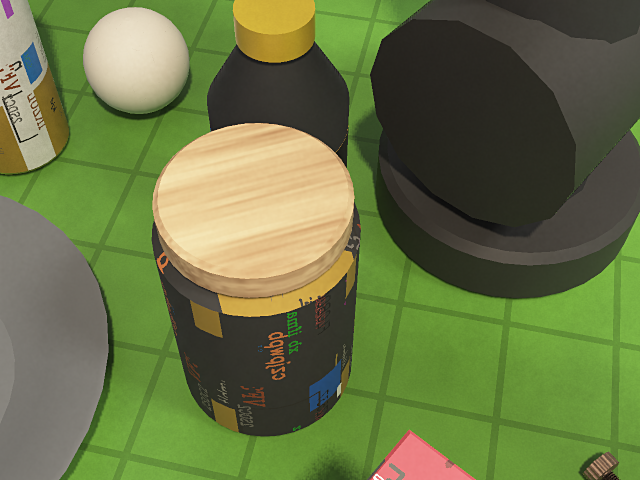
Say which is more distant from the camera: the jar located at <259, 274> or the ball located at <136, 60>.
a: the jar
b: the ball
Answer:
b
What's the distance from my viewpoint to point <238, 468>?
a: 36.0 cm
b: 56.2 cm
c: 87.8 cm
Answer:
a
Which lies at a shorter distance from the camera: point <532, 107> or point <163, 320>?
a: point <532, 107>
b: point <163, 320>
Answer:
a
How far from the camera would you say point <245, 424> is?
a: 35.5 cm
b: 55.3 cm
Answer:
a
How far does point <141, 58> lie from the point of view of this shot?
a: 94.7 cm
b: 44.2 cm
Answer:
b
Point <223, 35> farther than point <381, 148> by?
a: 4.9 cm
b: 19.9 cm
c: 39.9 cm
d: 9.9 cm
Answer:
d
In the actual world, the jar located at <259, 274> is how far from point <238, 468>?
a: 3.4 cm
b: 8.0 cm
c: 5.2 cm
d: 12.2 cm
Answer:
d
